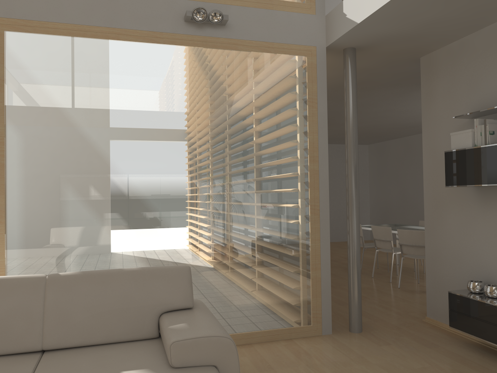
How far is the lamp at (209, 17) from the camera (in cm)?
366.6
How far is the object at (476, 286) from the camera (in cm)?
362.4
